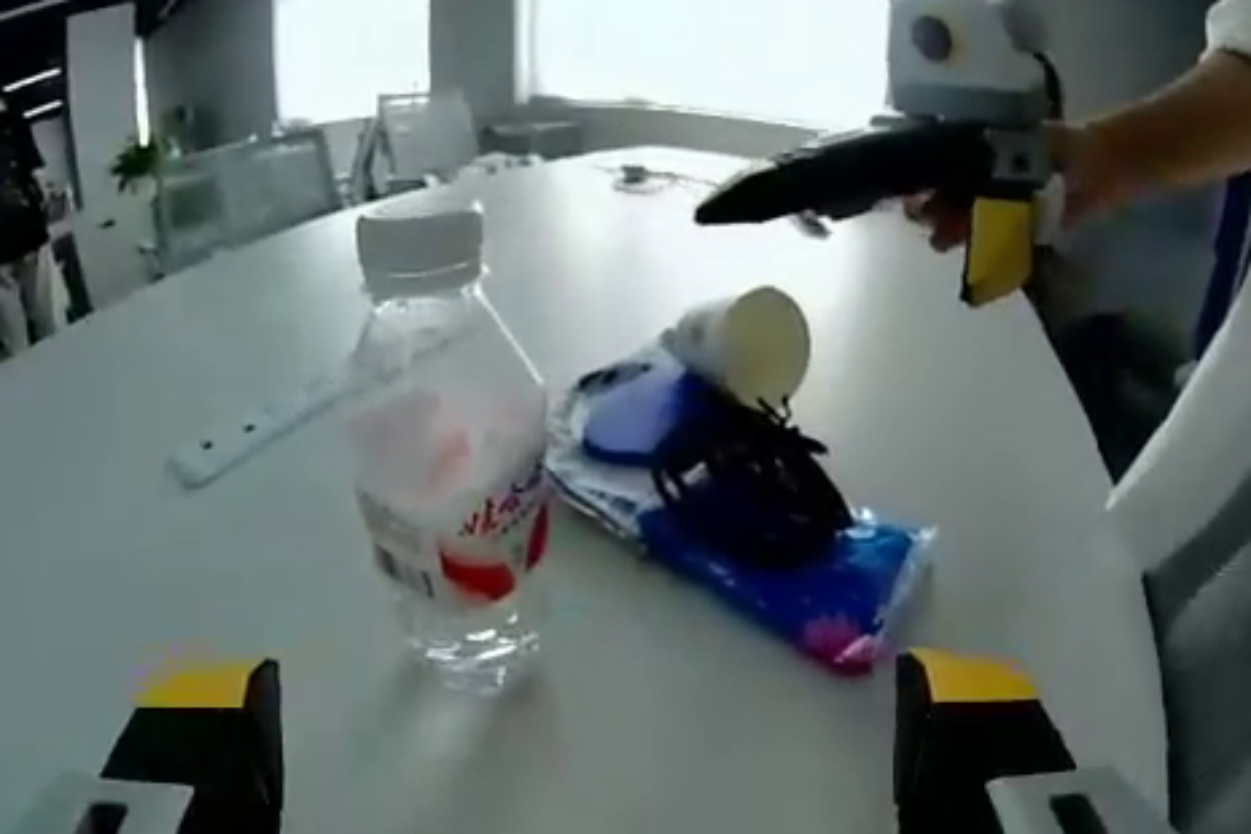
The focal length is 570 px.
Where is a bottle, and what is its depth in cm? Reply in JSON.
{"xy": [447, 407], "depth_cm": 13.8}
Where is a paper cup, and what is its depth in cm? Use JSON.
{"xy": [746, 340], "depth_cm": 31.3}
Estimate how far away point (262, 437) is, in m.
0.352
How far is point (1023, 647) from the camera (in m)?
0.201
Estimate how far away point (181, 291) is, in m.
0.649
